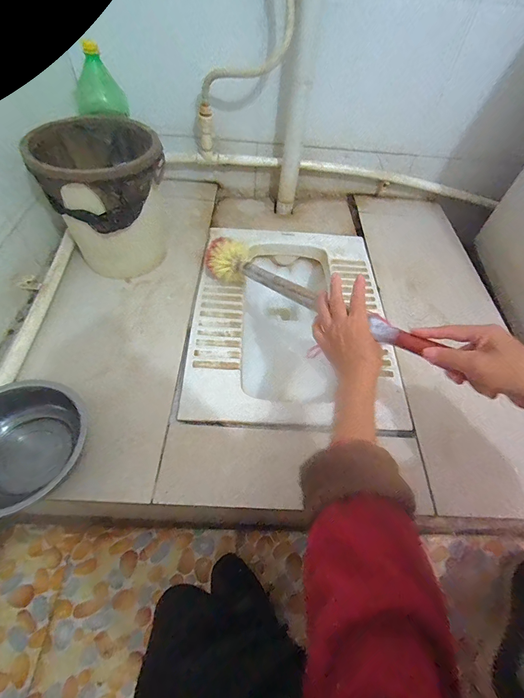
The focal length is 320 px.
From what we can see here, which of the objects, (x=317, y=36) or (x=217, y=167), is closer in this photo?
(x=317, y=36)

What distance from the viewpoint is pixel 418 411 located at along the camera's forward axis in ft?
1.877

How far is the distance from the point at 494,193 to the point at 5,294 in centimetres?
125.3

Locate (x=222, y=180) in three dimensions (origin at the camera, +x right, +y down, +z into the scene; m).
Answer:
(-0.121, -0.512, 0.973)

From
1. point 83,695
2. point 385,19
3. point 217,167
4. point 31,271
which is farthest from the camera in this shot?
point 217,167

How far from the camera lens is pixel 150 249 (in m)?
0.740

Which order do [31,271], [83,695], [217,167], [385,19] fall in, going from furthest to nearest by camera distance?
[217,167] > [385,19] > [31,271] > [83,695]

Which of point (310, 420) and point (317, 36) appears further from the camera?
point (317, 36)

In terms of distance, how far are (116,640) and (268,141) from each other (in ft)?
3.755

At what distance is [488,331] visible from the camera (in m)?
0.348

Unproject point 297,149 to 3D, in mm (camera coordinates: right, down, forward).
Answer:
(93, -520, 833)

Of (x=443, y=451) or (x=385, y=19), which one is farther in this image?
(x=385, y=19)

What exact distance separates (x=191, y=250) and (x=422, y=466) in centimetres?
67.6

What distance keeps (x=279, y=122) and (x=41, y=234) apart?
0.652m

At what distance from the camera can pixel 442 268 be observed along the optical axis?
31.28 inches

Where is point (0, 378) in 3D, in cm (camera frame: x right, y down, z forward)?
(-42.5, 4.7, 52.0)

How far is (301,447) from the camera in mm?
520

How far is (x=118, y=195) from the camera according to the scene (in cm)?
54.3

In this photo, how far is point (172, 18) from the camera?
2.373ft

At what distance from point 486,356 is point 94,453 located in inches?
20.76

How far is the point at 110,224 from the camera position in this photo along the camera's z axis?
577mm

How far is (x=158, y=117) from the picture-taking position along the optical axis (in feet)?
2.811

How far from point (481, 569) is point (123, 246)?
973 millimetres
